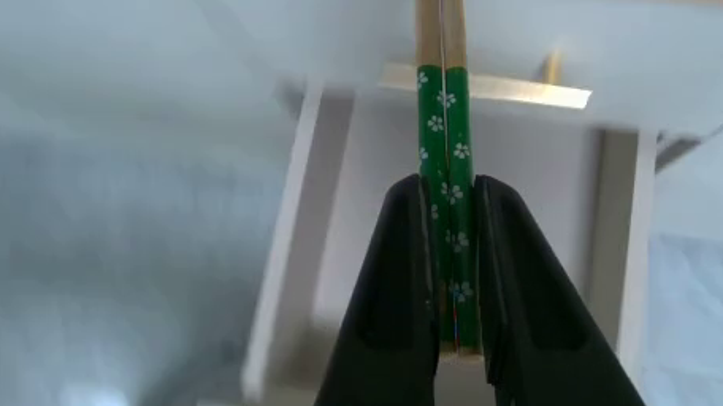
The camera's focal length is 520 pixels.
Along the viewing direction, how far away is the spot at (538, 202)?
It's about 58.0 centimeters away.
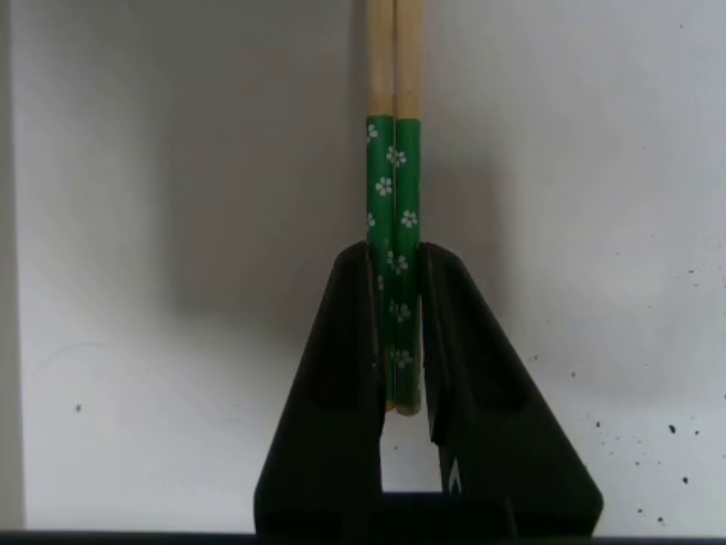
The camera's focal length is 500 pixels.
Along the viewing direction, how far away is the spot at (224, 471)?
It's about 15.9 centimeters away.
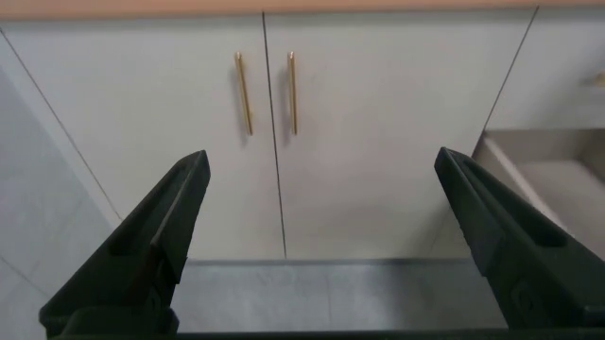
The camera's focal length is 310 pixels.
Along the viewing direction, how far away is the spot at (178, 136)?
It's about 52.3 centimeters away.
